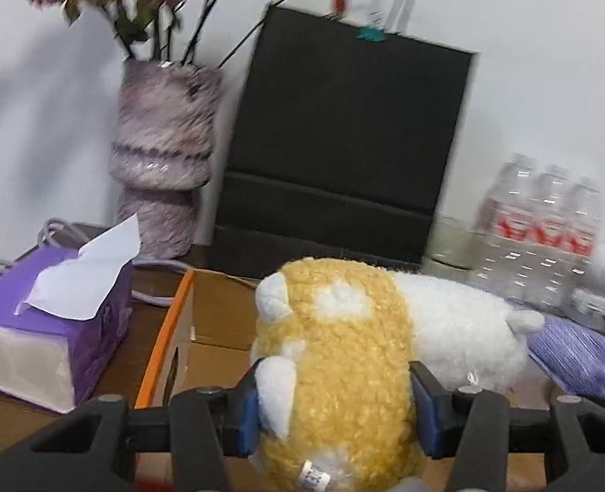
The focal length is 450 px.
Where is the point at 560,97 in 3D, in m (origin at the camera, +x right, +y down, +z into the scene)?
(0.385, -0.229, 0.578)

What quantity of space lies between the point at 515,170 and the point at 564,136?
115 millimetres

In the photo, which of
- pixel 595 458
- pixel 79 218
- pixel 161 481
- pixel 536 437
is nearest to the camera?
pixel 595 458

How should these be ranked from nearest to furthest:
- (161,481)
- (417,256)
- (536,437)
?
(536,437) < (161,481) < (417,256)

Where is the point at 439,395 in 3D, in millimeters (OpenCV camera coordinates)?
(34, 38, 107)

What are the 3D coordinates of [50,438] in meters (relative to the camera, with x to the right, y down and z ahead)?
(-0.053, 0.038, 0.076)

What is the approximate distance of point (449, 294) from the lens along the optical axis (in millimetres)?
164

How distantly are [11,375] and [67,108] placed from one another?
472 millimetres

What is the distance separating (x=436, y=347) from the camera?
0.150 meters

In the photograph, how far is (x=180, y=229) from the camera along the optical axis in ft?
1.827

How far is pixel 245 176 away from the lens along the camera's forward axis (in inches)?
20.04

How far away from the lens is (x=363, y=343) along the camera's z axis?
12.8 cm

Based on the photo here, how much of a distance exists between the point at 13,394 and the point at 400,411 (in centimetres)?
28.7

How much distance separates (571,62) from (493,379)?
61.9cm

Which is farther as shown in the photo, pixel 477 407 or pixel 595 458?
pixel 477 407

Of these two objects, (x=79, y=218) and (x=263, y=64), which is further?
(x=79, y=218)

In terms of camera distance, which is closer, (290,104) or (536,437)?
(536,437)

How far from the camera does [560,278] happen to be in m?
0.630

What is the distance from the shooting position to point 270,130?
0.497 meters

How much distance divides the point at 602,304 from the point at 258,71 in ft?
2.086

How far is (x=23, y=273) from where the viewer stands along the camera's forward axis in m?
0.304

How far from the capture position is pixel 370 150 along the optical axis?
50.5 centimetres

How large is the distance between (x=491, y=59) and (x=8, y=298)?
0.636 meters
